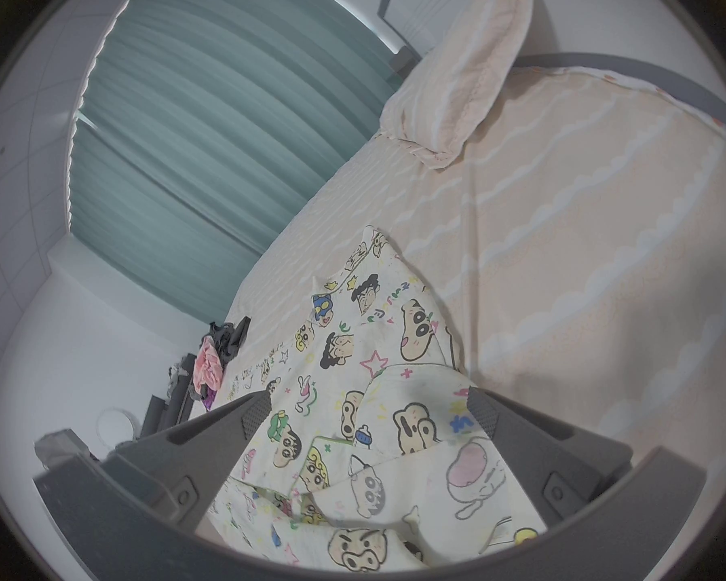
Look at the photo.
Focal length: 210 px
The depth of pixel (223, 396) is 515 mm.
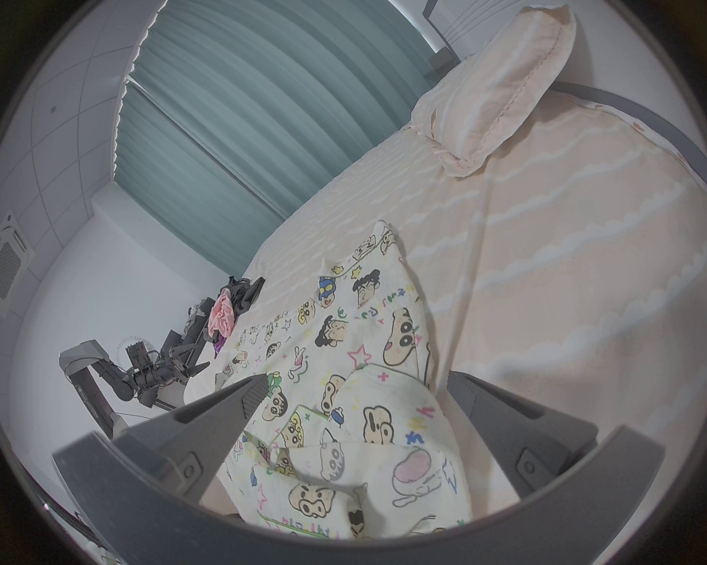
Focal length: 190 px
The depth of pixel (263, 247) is 1466 mm.
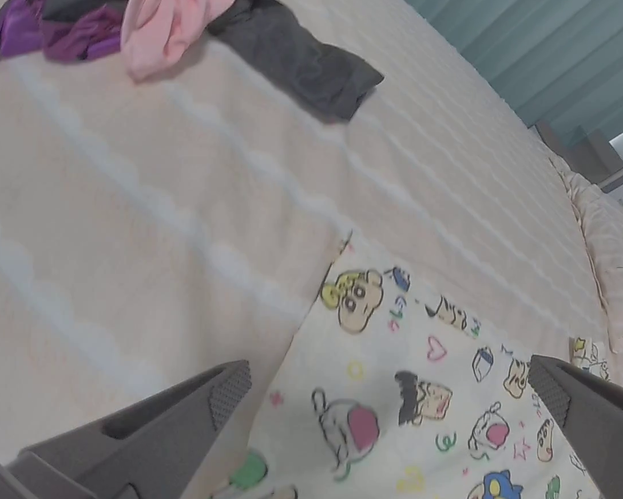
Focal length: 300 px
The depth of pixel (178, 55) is 194 mm.
